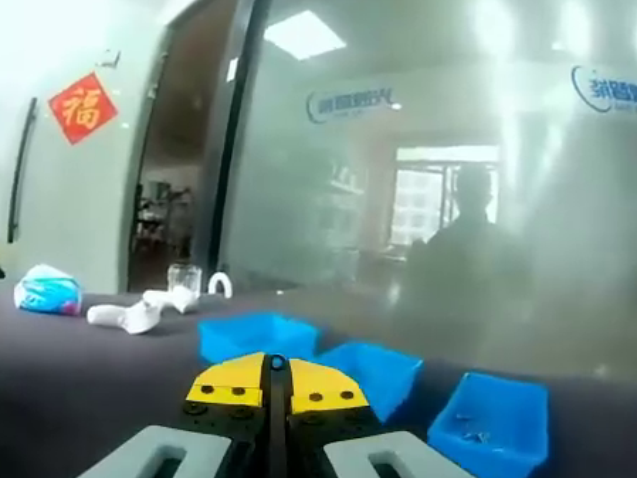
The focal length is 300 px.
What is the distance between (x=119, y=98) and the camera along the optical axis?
1304 mm

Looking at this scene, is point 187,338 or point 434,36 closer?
point 187,338

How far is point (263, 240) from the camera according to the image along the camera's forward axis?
0.819 metres

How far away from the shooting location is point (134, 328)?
0.421 metres

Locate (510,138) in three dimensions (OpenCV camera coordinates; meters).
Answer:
(0.366, -0.178, 0.461)

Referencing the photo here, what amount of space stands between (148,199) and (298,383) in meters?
1.707

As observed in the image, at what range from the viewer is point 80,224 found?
1.258 meters

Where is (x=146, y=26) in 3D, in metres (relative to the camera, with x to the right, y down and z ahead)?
(-1.047, -1.334, 1.305)

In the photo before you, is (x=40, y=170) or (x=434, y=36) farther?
(x=40, y=170)

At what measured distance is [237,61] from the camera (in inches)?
34.45

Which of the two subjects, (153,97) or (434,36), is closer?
(434,36)

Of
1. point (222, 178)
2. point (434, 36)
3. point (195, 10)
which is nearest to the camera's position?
point (434, 36)

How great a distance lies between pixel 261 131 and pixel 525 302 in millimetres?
807

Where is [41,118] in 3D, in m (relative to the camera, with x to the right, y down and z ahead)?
(-1.449, -0.617, 0.984)

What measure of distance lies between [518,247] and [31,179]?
1.945 metres

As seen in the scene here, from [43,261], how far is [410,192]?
173.9 cm

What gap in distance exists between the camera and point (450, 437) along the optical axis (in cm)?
20.3

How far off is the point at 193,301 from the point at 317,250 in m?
0.309

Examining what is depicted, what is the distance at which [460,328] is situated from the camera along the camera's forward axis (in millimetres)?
511

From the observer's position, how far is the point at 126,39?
48.70 inches

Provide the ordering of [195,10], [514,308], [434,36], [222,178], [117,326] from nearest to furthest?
[117,326] → [514,308] → [434,36] → [222,178] → [195,10]

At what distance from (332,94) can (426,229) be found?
409 mm

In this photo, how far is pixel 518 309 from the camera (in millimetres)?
449
